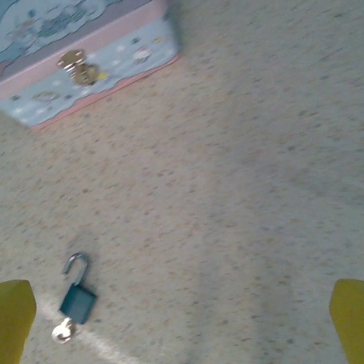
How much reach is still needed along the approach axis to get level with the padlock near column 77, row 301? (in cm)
about 10.6 centimeters
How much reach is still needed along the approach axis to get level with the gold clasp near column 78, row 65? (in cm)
about 18.3 centimeters
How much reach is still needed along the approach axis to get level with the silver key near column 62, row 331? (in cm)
about 9.7 centimeters
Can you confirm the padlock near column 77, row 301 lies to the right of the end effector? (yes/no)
no
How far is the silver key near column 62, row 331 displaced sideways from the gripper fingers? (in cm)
9.6 centimeters left
